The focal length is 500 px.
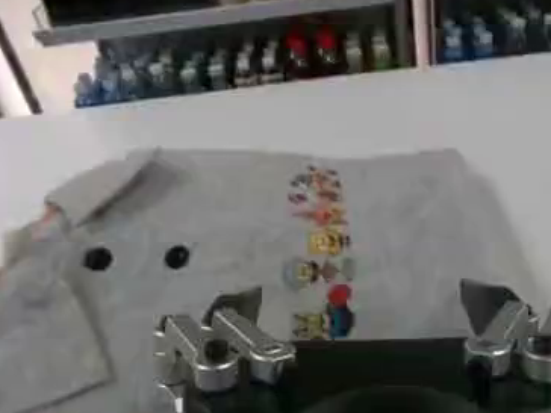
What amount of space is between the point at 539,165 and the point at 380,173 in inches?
4.42

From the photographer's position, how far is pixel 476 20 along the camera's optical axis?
49.98 inches

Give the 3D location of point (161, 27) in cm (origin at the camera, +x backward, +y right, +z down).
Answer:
(-125.3, -27.2, -43.3)

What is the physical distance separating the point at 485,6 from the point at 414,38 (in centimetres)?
34.1

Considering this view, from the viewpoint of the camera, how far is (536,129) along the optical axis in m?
0.366

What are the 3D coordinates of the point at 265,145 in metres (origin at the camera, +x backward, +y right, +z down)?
(-0.427, -0.007, -0.051)

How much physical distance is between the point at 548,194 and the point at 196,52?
130.6 cm

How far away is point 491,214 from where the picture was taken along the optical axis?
29.5 cm

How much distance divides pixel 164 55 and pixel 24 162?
101.6 cm

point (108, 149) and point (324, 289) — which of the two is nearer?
point (324, 289)

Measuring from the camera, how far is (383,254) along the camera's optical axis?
0.285 metres

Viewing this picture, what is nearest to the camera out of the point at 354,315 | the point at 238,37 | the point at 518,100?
the point at 354,315

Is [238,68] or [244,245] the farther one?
[238,68]

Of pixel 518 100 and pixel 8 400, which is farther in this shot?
pixel 518 100

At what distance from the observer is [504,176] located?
32.5 centimetres

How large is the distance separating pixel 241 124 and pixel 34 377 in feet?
0.894

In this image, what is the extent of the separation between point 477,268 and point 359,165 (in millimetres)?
137

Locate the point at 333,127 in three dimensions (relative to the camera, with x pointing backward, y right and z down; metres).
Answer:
(-0.430, 0.051, -0.068)

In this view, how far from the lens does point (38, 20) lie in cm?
131.4

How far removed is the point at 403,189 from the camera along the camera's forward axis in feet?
1.099

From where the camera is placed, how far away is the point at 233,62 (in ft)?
4.609

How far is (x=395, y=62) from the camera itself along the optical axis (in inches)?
49.69

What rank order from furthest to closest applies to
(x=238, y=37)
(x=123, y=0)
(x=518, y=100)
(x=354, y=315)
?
(x=238, y=37) > (x=123, y=0) > (x=518, y=100) > (x=354, y=315)
